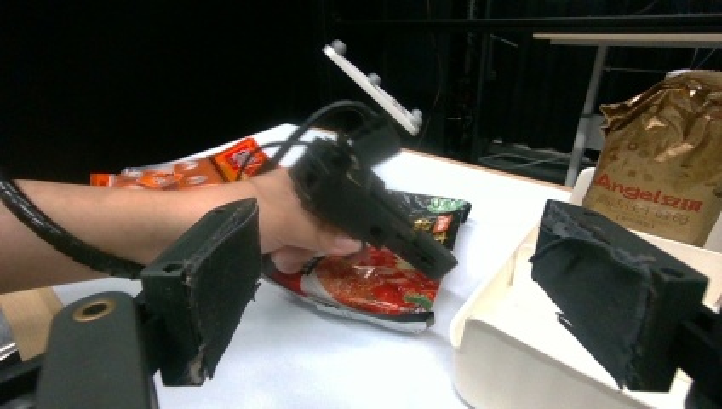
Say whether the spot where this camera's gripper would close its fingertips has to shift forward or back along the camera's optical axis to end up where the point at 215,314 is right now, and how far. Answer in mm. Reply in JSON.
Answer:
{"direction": "back", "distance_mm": 39}

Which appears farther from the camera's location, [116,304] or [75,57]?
[75,57]

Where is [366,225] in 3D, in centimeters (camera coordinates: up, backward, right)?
(-1.4, -23.7, 0.4)

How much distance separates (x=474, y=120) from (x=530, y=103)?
24.72 inches

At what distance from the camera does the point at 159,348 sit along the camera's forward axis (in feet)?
0.218

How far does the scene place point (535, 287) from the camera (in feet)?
1.019

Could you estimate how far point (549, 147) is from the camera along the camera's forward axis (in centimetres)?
215.7

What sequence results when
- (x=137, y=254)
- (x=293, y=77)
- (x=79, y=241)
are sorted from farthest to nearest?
(x=293, y=77) > (x=137, y=254) > (x=79, y=241)

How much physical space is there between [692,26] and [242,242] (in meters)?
1.169

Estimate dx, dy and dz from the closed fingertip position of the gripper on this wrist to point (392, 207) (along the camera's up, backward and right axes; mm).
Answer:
(4, -154, 14)

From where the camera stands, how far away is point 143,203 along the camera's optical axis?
22.9 cm

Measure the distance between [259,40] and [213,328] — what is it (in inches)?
60.51

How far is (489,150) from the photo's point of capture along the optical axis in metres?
2.249

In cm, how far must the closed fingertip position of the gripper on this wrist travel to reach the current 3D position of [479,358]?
13.2

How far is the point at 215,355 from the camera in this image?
0.244 ft

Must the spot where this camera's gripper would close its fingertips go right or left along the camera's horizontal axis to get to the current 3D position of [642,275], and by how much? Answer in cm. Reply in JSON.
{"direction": "right", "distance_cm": 4.2}

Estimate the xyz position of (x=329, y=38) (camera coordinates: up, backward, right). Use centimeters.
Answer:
(70.6, -157.4, -13.1)

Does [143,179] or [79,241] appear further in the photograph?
[143,179]

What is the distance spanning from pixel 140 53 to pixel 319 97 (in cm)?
79.1

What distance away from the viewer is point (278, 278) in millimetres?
310

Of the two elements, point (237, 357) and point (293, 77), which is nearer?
point (237, 357)

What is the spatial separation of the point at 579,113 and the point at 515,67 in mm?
429

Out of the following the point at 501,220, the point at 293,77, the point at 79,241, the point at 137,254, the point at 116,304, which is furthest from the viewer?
the point at 293,77

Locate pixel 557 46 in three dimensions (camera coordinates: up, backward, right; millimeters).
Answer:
(816, -1909, 1025)

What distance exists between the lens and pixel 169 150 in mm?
1256

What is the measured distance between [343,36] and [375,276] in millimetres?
1499

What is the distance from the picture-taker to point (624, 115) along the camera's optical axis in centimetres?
25.6
